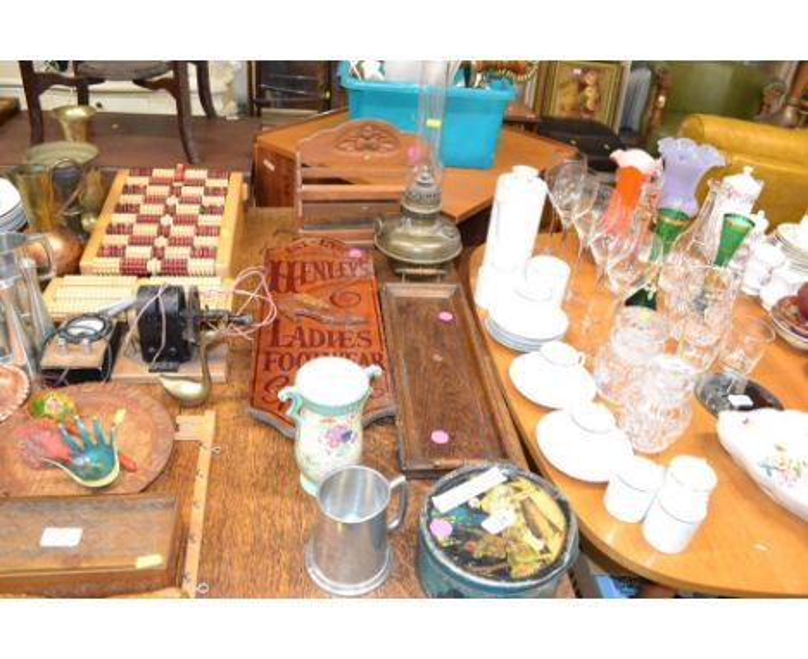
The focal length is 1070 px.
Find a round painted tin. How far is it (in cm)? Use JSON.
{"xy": [467, 525], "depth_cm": 127.4}
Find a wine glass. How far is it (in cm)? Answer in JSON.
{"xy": [601, 242], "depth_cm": 174.8}
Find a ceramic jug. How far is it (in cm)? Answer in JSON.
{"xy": [328, 416], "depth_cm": 131.4}
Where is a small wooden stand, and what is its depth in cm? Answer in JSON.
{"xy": [342, 175], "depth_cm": 184.3}
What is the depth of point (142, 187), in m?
1.855
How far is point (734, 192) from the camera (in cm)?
178.8
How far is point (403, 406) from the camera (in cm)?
149.4
